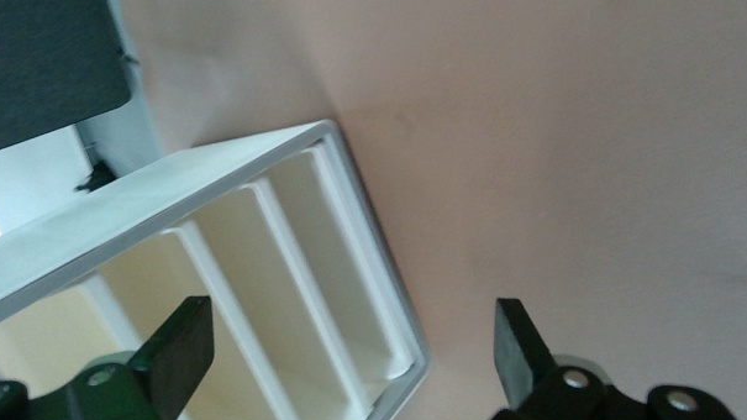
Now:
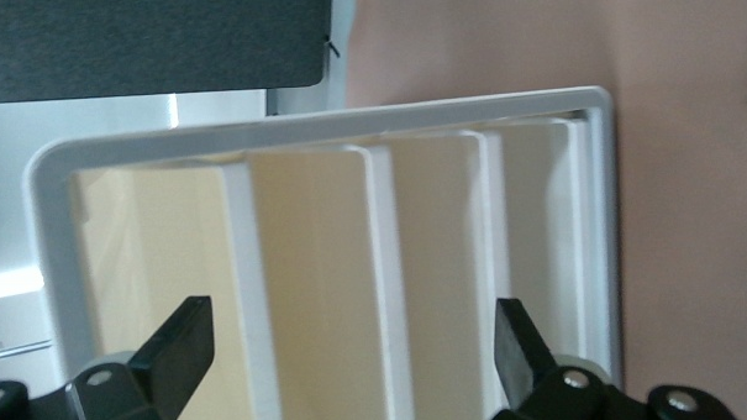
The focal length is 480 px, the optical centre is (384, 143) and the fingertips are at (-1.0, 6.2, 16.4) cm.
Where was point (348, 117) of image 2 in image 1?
[157, 217]
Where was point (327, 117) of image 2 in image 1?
[144, 223]
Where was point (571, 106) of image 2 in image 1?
[310, 140]
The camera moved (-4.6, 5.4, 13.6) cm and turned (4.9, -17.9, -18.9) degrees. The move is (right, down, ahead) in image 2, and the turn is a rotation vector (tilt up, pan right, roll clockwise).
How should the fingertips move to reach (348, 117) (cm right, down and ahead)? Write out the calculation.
In image 1: (157, 217)
Lens distortion: small
Corrected for the turn = (157, 217) rotated by (-4.9, 17.9, 18.9) degrees = (301, 202)
Parallax in y = 202 - 117 = 85 px
Pixels from centre = 202 - 143 = 59 px
Depth = (focal length * move down - pixels from centre * move ahead) / parallax = (480 * 5.4 - 59 * 13.6) / 85 = (2592 - 802.4) / 85 = 1789.6 / 85 = 21.1 cm
Right of the camera = (x - centre x) * depth / focal length = (348 - 384) * 21.1 / 480 = -1.6 cm
Down from the camera = (y - centre y) * depth / focal length = (117 - 143) * 21.1 / 480 = -1.1 cm
Offset = (right, down, depth) - fingertips = (-1.6, -1.1, 21.1) - (-1.0, 6.2, 16.4) = (-0.6, -7.3, 4.7) cm
Would closing now pinch that exact spot? no
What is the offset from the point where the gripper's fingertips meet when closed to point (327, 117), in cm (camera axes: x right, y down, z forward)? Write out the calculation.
In image 1: (144, 223)
Lens distortion: small
Corrected for the turn = (144, 223) rotated by (-4.9, 17.9, 18.9) degrees = (289, 203)
Parallax in y = 203 - 117 = 86 px
Pixels from centre = 203 - 143 = 60 px
Depth = (focal length * move down - pixels from centre * move ahead) / parallax = (480 * 5.4 - 60 * 13.6) / 86 = (2592 - 816) / 86 = 1776 / 86 = 20.7 cm
Right of the camera = (x - centre x) * depth / focal length = (327 - 384) * 20.7 / 480 = -2.5 cm
Down from the camera = (y - centre y) * depth / focal length = (117 - 143) * 20.7 / 480 = -1.1 cm
Offset = (right, down, depth) - fingertips = (-2.5, -1.1, 20.7) - (-1.0, 6.2, 16.4) = (-1.5, -7.3, 4.3) cm
Would closing now pinch that exact spot? no
